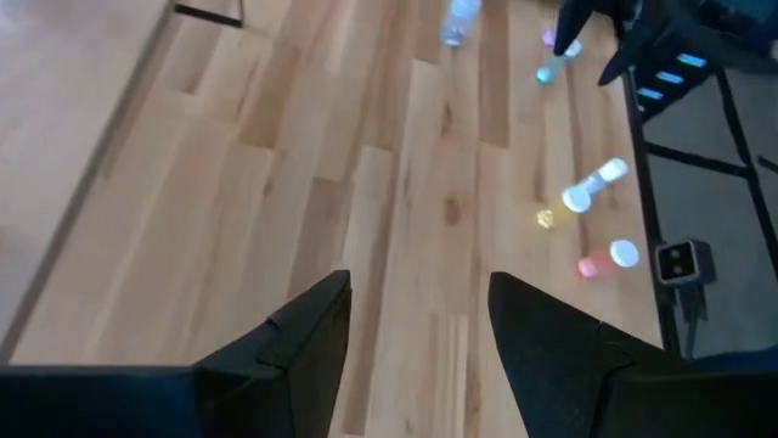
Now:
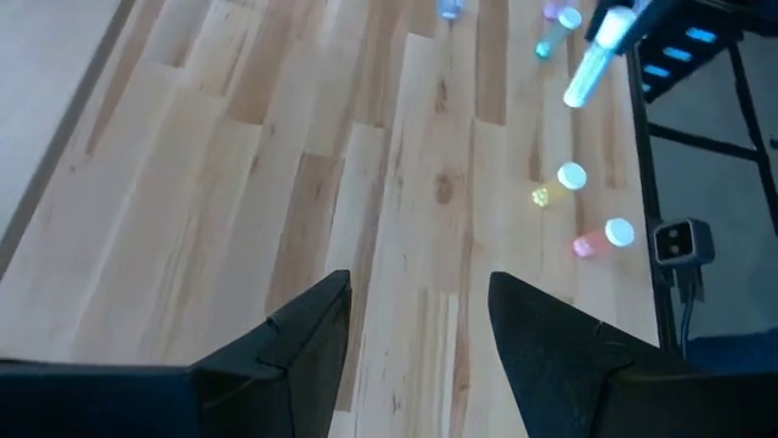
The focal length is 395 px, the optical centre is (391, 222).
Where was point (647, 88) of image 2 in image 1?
[642, 109]
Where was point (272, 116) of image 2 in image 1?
[283, 141]
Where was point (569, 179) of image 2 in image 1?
[574, 202]
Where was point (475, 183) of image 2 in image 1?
[482, 205]
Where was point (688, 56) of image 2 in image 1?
[680, 80]
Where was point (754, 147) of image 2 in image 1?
[743, 164]
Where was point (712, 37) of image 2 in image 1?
[702, 62]
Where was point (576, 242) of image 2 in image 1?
[582, 263]
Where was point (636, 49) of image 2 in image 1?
[631, 73]
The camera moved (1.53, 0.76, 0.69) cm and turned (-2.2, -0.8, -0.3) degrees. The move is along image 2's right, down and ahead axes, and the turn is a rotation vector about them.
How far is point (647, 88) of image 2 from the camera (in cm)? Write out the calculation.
In image 1: (642, 109)
Lens distortion: small
Without the rotation = (642, 109) rotated by (2.2, 0.8, 0.3) degrees = (654, 93)
Shift in x = 654 - 647 = 7 px, too small to triangulate
Depth ~ 54.6 cm
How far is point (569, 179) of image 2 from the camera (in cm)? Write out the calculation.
In image 1: (574, 202)
Lens distortion: small
Without the rotation = (574, 202) rotated by (2.2, 0.8, 0.3) degrees = (581, 188)
Shift in x = 581 - 569 = 12 px
Pixels from centre = 581 - 391 = 190 px
Depth = (focal length * move right - pixels from centre * move ahead) / shift = (395 * 1.53 - 190 * 0.69) / 12 = (604.35 - 131.1) / 12 = 473.25 / 12 = 39.4 cm
